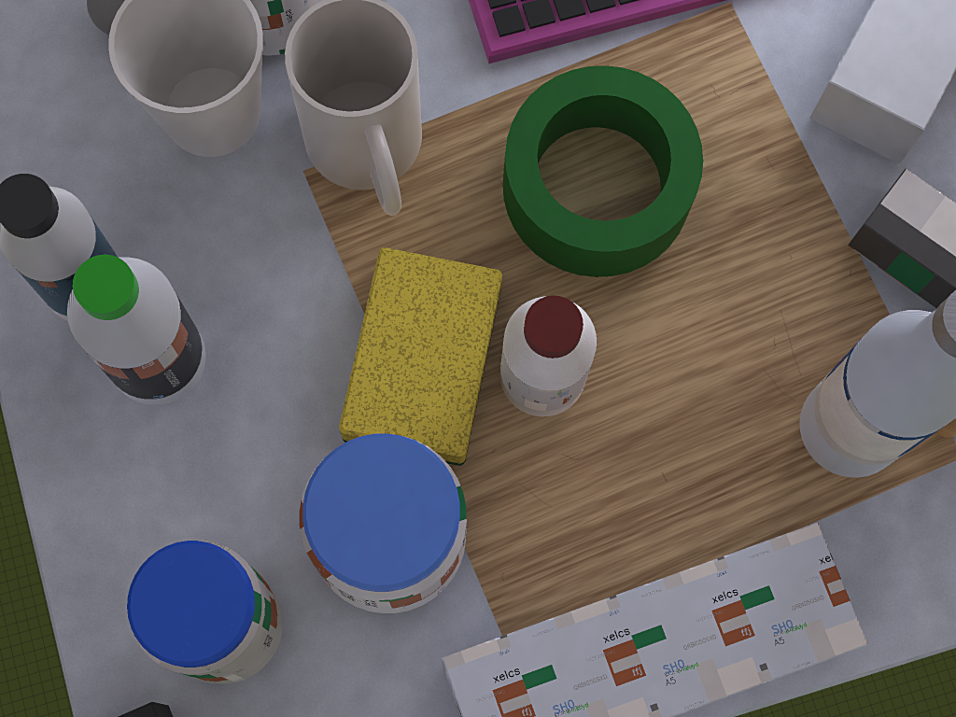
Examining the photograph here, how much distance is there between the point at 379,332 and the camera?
35.66 inches

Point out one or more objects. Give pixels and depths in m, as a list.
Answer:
- bottle (135,329): 0.813 m
- box (669,639): 0.829 m

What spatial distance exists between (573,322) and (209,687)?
28.7 centimetres

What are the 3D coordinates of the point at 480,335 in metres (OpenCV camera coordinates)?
(0.001, -0.013, 0.906)

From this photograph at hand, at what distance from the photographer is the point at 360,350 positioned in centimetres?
90.3

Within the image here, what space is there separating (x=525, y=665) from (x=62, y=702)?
1039mm

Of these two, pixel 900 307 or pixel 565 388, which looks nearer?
pixel 565 388

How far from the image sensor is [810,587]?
83.7 cm

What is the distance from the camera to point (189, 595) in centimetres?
77.5

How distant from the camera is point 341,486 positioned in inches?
32.11

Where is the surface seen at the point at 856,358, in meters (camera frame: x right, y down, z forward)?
(0.187, 0.000, 0.798)

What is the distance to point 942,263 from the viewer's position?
2.988 ft

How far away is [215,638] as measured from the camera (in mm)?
770

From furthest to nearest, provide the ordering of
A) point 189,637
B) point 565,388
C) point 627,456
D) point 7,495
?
point 7,495 → point 627,456 → point 565,388 → point 189,637

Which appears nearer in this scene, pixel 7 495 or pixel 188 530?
pixel 188 530

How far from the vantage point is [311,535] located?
2.655ft

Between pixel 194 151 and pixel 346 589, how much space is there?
0.959 feet

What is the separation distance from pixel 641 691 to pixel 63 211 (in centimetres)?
38.4
